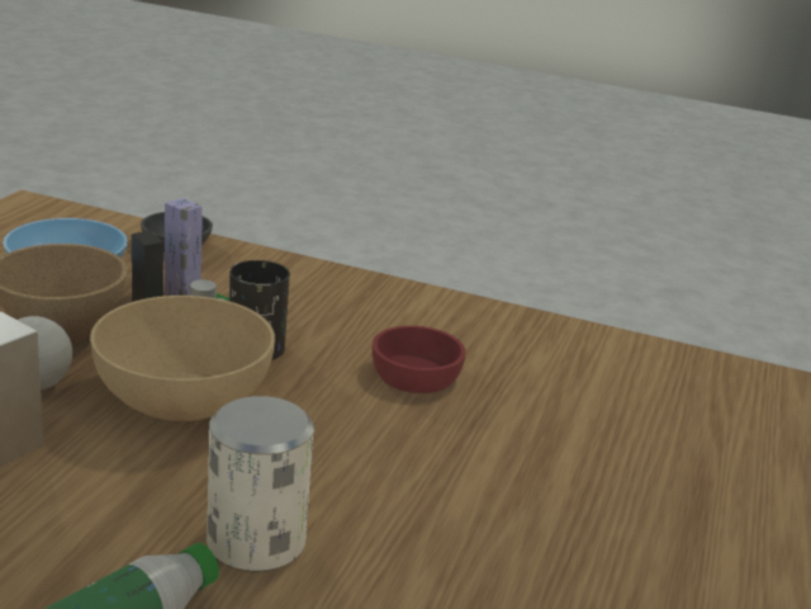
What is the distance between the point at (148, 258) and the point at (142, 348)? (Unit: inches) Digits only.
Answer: 4.3
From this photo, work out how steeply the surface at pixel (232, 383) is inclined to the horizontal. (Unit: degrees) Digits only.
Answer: 84
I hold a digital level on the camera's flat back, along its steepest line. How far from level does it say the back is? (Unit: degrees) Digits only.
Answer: 64
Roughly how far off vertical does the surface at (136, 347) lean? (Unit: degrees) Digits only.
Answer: 35
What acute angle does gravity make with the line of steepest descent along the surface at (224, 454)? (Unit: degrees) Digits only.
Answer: 0
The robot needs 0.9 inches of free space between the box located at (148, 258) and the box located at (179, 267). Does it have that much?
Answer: yep
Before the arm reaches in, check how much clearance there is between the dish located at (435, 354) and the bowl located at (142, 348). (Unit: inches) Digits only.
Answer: 4.3
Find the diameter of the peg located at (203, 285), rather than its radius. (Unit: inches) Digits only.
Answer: 1.0
